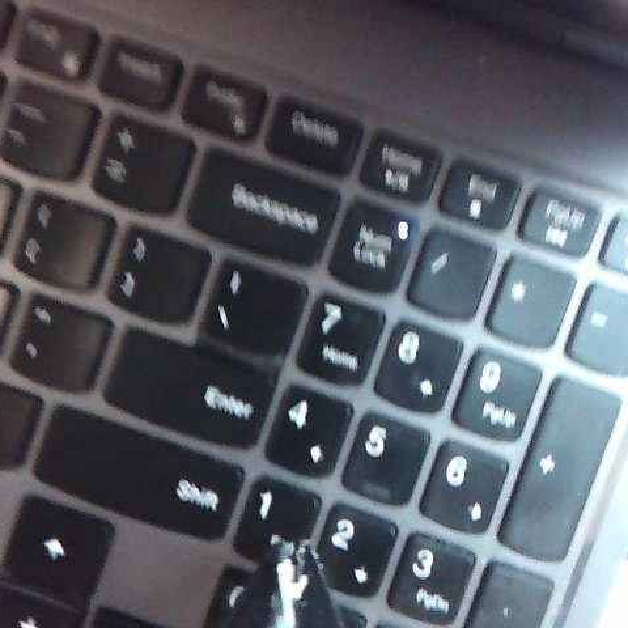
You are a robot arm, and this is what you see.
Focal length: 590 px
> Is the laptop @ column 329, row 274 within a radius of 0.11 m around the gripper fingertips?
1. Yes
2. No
1.
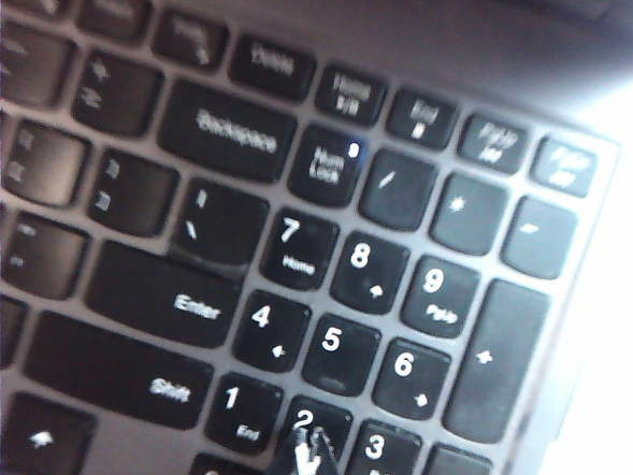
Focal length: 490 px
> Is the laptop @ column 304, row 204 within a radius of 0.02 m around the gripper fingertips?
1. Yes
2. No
2.
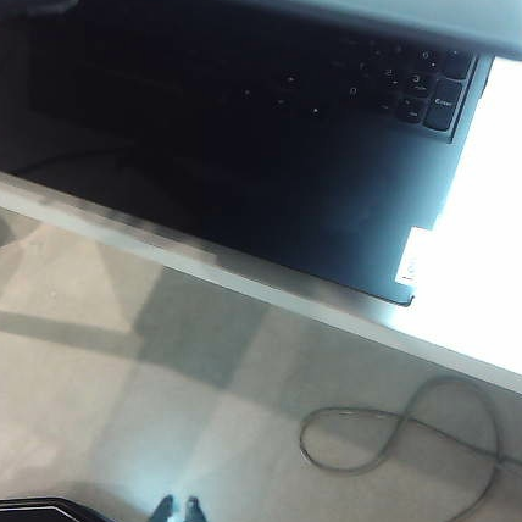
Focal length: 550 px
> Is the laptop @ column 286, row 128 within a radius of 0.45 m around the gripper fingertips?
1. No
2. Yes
2.
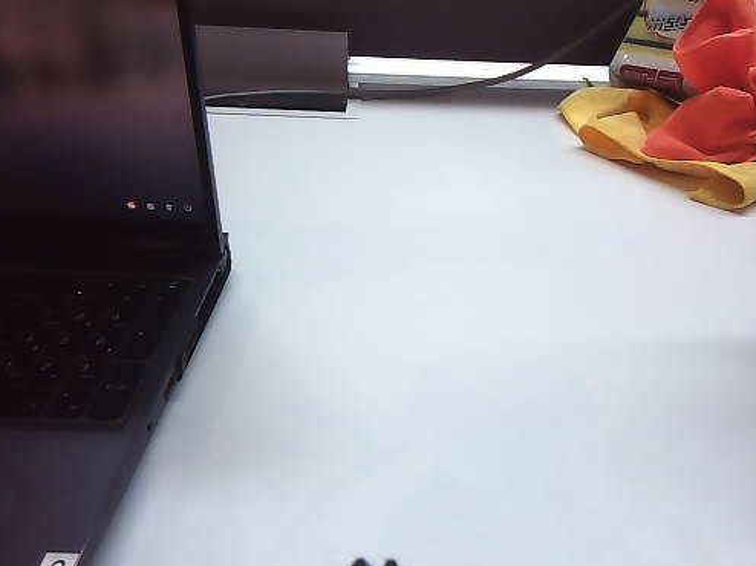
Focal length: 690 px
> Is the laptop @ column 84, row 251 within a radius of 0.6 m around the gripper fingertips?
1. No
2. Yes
2.
